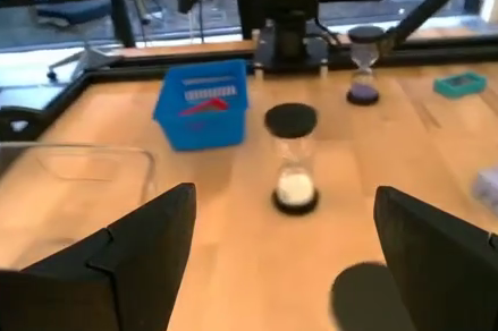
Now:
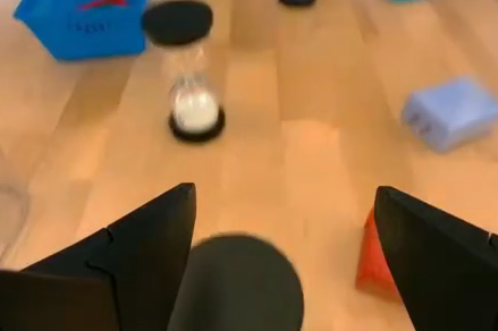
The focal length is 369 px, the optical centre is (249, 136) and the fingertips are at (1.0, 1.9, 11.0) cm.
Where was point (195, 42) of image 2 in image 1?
[306, 135]
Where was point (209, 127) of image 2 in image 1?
[307, 201]
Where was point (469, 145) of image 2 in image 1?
out of view
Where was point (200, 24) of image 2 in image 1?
[309, 122]
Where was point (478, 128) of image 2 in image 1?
out of view
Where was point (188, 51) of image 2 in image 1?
[297, 142]
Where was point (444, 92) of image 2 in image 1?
out of view
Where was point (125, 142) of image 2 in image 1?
[238, 214]
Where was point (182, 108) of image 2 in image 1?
[286, 186]
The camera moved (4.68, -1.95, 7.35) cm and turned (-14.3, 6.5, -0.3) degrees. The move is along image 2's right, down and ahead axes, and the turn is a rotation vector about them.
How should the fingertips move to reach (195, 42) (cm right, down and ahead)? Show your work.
In image 1: (306, 135)
Lens distortion: small
With the camera's turn undone = (306, 135) rotated by (14.3, -6.5, 0.3) degrees = (265, 42)
Parallax in x = 265 - 195 = 70 px
Pixels from centre = 265 - 249 = 16 px
Depth = (focal length * move right - pixels from centre * move ahead) / parallax = (369 * 4.68 - 16 * 7.35) / 70 = (1726.92 - 117.6) / 70 = 1609.32 / 70 = 23.0 cm
Right of the camera = (x - centre x) * depth / focal length = (195 - 249) * 23.0 / 369 = -3.4 cm
Down from the camera = (y - centre y) * depth / focal length = (42 - 136) * 23.0 / 369 = -5.9 cm
From the fingertips = (right, down, depth) - fingertips = (-3.4, -5.9, 23.0) - (1.0, 1.9, 11.0) = (-4.4, -7.8, 12.0) cm
Between the fingers? no
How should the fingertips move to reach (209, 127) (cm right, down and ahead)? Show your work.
In image 1: (307, 201)
Lens distortion: small
With the camera's turn undone = (307, 201) rotated by (14.3, -6.5, 0.3) degrees = (264, 108)
Parallax in x = 264 - 209 = 55 px
Pixels from centre = 264 - 249 = 15 px
Depth = (focal length * move right - pixels from centre * move ahead) / parallax = (369 * 4.68 - 15 * 7.35) / 55 = (1726.92 - 110.25) / 55 = 1616.67 / 55 = 29.4 cm
Right of the camera = (x - centre x) * depth / focal length = (209 - 249) * 29.4 / 369 = -3.2 cm
Down from the camera = (y - centre y) * depth / focal length = (127 - 136) * 29.4 / 369 = -0.7 cm
From the fingertips = (right, down, depth) - fingertips = (-3.2, -0.7, 29.4) - (1.0, 1.9, 11.0) = (-4.2, -2.6, 18.4) cm
Between the fingers? no
